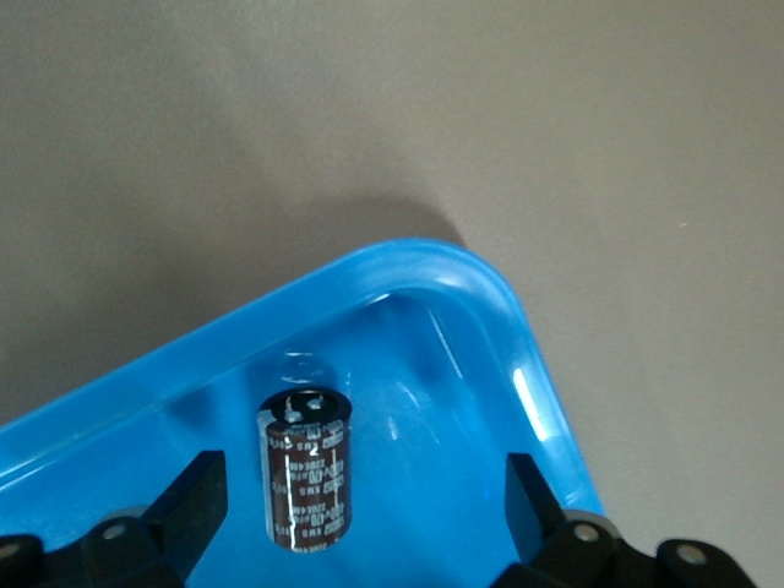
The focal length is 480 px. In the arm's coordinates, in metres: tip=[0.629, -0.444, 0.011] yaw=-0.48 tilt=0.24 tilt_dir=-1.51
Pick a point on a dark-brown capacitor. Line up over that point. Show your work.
Dark-brown capacitor: pixel (308, 471)
Going straight down, the gripper lands at: (363, 453)
Offset right in the image ~ -0.019 m
Offset up in the image ~ 0.014 m (as if seen from straight overhead; perspective puts the point's pixel below the landing spot)
Image right, in the arm's axes = (cos(yaw), sin(yaw)) = (cos(-0.48), sin(-0.48)) = (0.887, -0.462)
Image up, in the arm's axes = (-sin(yaw), cos(yaw)) = (0.462, 0.887)
Move = offset right * image right + offset up * image up = -0.019 * (0.887, -0.462) + 0.014 * (0.462, 0.887) = (-0.010, 0.021) m
New position = tip + move = (0.629, -0.444) + (-0.010, 0.021) = (0.619, -0.423) m
Distance to move = sqrt((-0.010)**2 + 0.021**2) = 0.023 m
Lined up to begin with (within 0.02 m)? 0.023 >= 0.02, so no
